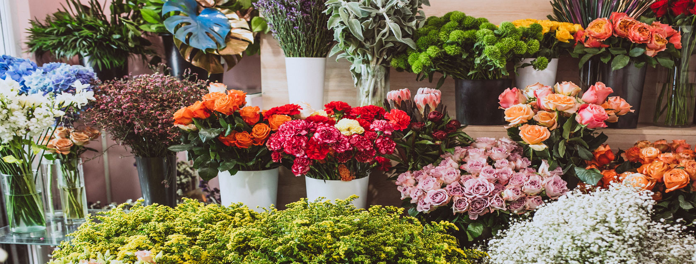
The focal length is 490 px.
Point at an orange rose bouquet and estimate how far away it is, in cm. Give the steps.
Location: (562, 124)
Endpoints: (501, 108), (605, 135)
Apparent size = √((605 − 501)² + (135 − 108)²) = 107 px
Actual size ≈ 29.8 cm
Depth = focal length × actual size ÷ apparent size = 490 × 29.8 ÷ 107 = 136.5 cm
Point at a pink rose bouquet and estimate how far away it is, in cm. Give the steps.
Location: (479, 186)
Endpoints: (402, 193), (564, 181)
Apparent size = √((564 − 402)² + (193 − 181)²) = 162 px
Actual size ≈ 44.8 cm
Depth = focal length × actual size ÷ apparent size = 490 × 44.8 ÷ 162 = 135.5 cm
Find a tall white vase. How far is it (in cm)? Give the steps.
Location: (338, 190)
Endpoints: (305, 185), (367, 192)
Apparent size = √((367 − 305)² + (192 − 185)²) = 62 px
Actual size ≈ 18.5 cm
Depth = focal length × actual size ÷ apparent size = 490 × 18.5 ÷ 62 = 146.2 cm
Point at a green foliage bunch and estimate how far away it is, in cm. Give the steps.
Location: (469, 47)
Endpoints: (395, 56), (541, 39)
Apparent size = √((541 − 395)² + (56 − 39)²) = 147 px
Actual size ≈ 44.0 cm
Depth = focal length × actual size ÷ apparent size = 490 × 44.0 ÷ 147 = 146.7 cm
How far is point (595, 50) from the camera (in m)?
1.49
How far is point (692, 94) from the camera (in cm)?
156.0
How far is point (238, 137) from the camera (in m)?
1.38
